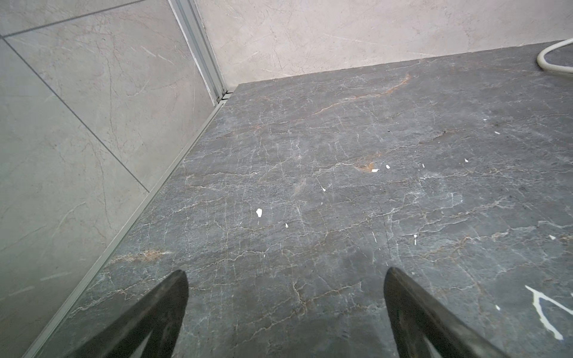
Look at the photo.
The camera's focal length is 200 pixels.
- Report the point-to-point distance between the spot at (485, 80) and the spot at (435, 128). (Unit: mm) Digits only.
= 137
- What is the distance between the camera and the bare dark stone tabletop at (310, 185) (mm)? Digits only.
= 222
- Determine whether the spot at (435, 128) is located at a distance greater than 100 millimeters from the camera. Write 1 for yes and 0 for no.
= 1
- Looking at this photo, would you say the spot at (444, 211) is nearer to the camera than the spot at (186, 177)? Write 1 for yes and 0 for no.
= 1
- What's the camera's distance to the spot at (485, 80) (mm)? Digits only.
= 289
